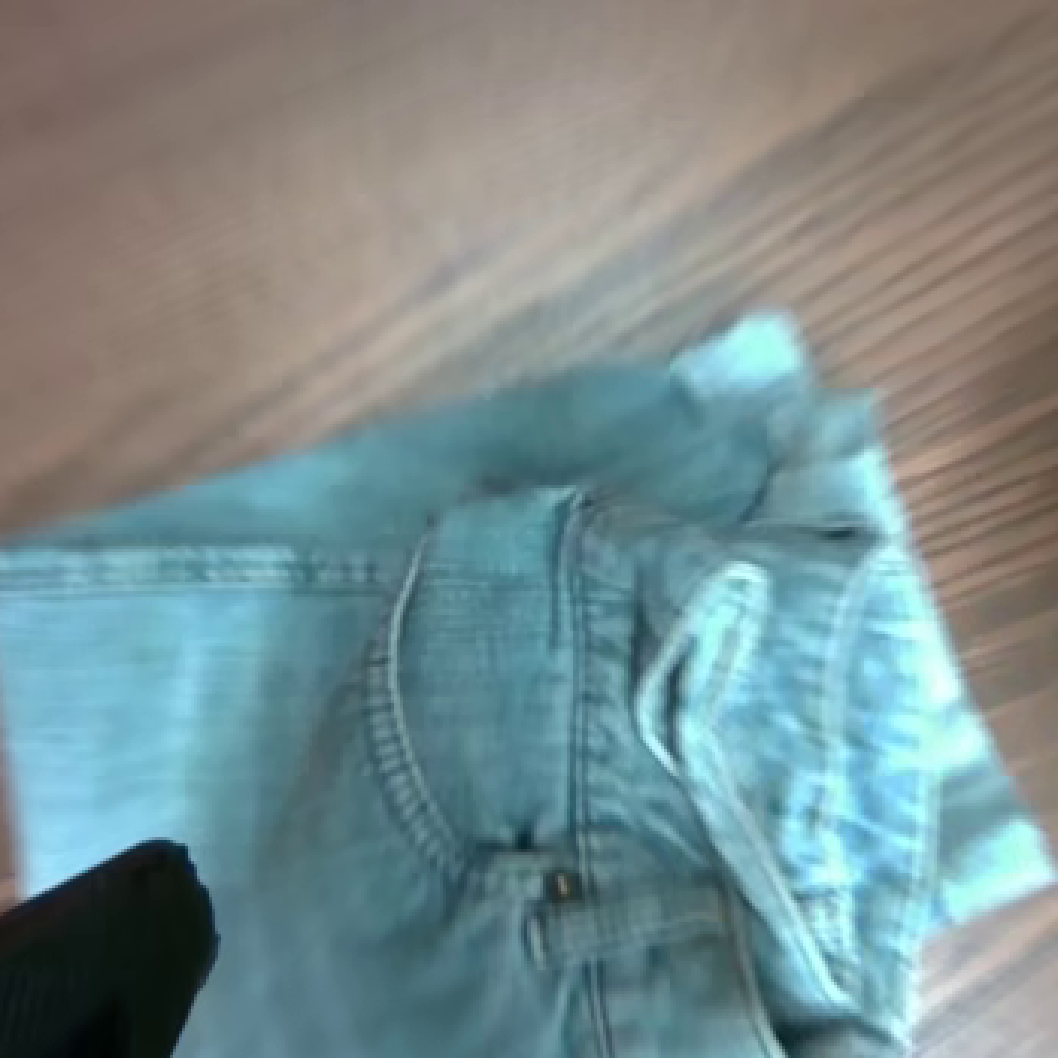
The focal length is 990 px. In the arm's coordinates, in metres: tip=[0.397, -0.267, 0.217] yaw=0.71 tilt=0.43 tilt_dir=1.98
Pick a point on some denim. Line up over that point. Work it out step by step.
Denim: pixel (498, 665)
Where the gripper would land: (581, 635)
Offset right in the picture ~ -0.023 m
Offset up in the picture ~ -0.010 m
Picture right, in the arm's axes = (cos(yaw), sin(yaw)) = (cos(0.71), sin(0.71)) = (0.758, 0.652)
Picture up, in the arm's axes = (-sin(yaw), cos(yaw)) = (-0.652, 0.758)
Move = offset right * picture right + offset up * picture up = -0.023 * (0.758, 0.652) + (-0.010) * (-0.652, 0.758) = (-0.011, -0.023) m
Target = tip + move = (0.397, -0.267) + (-0.011, -0.023) = (0.386, -0.290) m
Distance to move = sqrt((-0.011)**2 + (-0.023)**2) = 0.025 m
Lined up before moving (within 0.02 m)? 0.025 >= 0.02, so no
